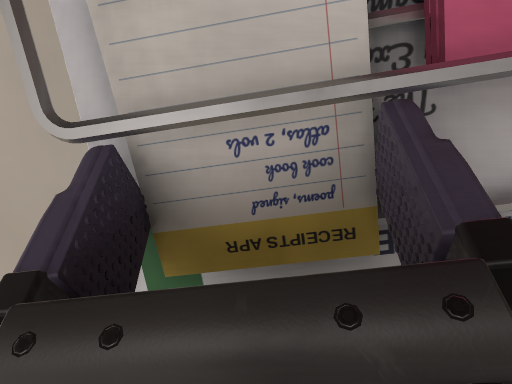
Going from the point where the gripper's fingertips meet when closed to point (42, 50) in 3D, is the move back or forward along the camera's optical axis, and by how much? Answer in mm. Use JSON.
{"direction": "forward", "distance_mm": 240}

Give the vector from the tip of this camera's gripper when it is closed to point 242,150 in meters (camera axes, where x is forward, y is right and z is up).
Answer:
(0.000, -0.003, 0.005)

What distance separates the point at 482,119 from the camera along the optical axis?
0.477 feet

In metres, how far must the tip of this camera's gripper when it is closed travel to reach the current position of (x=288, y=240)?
0.035

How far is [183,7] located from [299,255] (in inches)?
3.93

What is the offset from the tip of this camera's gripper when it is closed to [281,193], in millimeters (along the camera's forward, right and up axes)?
(5, 11, -11)

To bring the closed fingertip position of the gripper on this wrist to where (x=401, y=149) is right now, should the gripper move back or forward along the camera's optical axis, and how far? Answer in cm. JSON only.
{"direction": "back", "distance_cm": 3.4}

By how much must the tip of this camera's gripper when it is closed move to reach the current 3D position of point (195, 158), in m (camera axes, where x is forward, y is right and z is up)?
(0.002, -0.021, 0.003)

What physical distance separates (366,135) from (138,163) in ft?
0.280

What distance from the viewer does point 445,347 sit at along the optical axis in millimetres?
54

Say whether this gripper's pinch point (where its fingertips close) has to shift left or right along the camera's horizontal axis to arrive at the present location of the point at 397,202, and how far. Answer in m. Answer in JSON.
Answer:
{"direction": "right", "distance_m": 0.045}

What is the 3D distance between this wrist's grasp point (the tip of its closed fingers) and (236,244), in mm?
35

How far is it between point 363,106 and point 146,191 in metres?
0.087

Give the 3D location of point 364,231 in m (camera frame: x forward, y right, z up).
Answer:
(0.139, 0.043, -0.016)

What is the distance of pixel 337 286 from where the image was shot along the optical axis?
6.4 centimetres

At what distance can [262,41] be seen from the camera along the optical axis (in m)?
0.118

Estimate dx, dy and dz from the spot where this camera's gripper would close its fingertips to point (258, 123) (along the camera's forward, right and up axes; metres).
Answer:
(-0.004, 0.003, 0.015)

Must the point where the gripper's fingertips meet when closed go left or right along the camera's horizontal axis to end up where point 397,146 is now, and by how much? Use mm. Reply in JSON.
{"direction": "right", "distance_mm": 42}

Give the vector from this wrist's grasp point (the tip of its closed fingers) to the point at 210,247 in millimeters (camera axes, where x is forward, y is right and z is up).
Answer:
(15, -17, -33)

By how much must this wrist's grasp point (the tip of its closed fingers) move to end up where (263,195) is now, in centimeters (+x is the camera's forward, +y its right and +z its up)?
(0.6, 0.5, -1.1)
